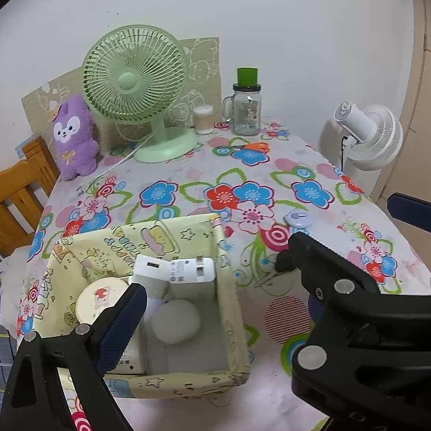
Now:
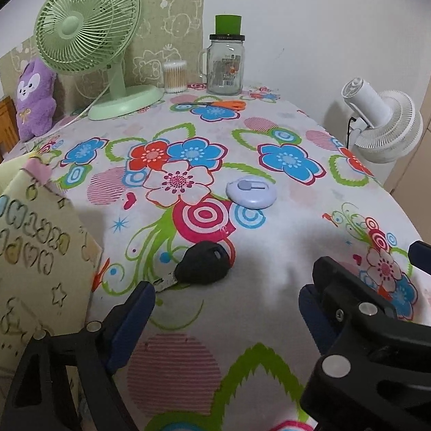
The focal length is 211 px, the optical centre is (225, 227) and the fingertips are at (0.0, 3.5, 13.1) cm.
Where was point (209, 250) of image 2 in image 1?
[288, 254]
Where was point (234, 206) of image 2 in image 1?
[291, 228]
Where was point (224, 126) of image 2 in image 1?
[263, 169]
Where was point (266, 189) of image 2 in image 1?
[306, 216]
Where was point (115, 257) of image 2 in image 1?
[235, 266]
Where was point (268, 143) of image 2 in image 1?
[296, 181]
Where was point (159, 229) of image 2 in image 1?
[255, 247]
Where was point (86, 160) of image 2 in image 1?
[167, 201]
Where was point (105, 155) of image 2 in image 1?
[184, 197]
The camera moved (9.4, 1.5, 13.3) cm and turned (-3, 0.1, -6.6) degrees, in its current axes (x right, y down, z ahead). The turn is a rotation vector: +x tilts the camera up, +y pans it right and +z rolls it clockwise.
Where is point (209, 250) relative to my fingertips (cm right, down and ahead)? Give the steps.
Same point in image 1: (288, 254)
Lens distortion: too large to triangulate
Depth by eye ≈ 15.1 cm
Right of the camera = (x - centre x) * depth / focal length = (209 - 225) * 15.1 / 211 = -1.1 cm
Down from the camera = (y - centre y) * depth / focal length = (250 - 227) * 15.1 / 211 = 1.6 cm
Offset = (right, down, depth) - fingertips = (-1.1, 1.6, 15.1) - (0.0, 3.5, 13.1) = (-1.1, -1.9, 2.0) cm
Between the fingers? no
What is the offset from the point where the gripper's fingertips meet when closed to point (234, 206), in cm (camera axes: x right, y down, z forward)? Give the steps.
Same point in image 1: (291, 228)
Lens distortion: small
With the camera's turn undone = (291, 228) rotated by (3, -0.1, 6.6) degrees = (291, 225)
Disparity in x = 291 - 234 = 57 px
Pixels from centre = 291 - 225 = 66 px
Depth = (focal length * move right - pixels from centre * move ahead) / disparity = (211 * 9.4 - 66 * 13.3) / 57 = (1983.4 - 877.8) / 57 = 1105.6 / 57 = 19.4 cm
Right of the camera = (x - centre x) * depth / focal length = (234 - 225) * 19.4 / 211 = 0.8 cm
Down from the camera = (y - centre y) * depth / focal length = (206 - 227) * 19.4 / 211 = -1.9 cm
Offset = (right, down, depth) - fingertips = (0.8, -1.9, 19.4) - (0.0, 3.5, 13.1) = (0.8, -5.4, 6.3) cm
Between the fingers? no
